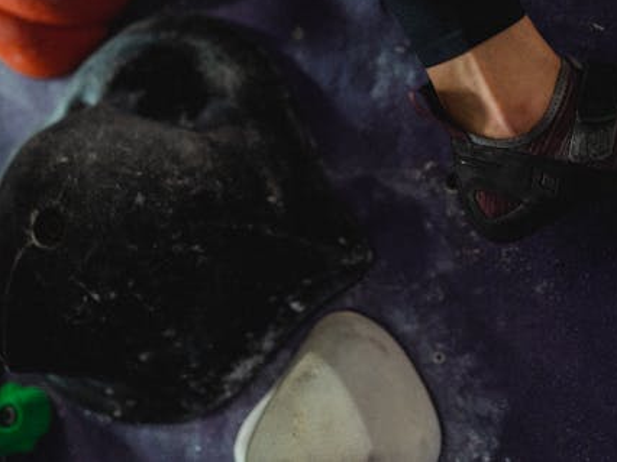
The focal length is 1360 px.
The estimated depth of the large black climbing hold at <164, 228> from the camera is 36.5 in.
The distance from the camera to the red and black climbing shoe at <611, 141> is 32.5 in.
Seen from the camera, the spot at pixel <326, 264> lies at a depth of 39.6 in.
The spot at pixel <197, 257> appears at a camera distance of 37.1 in.
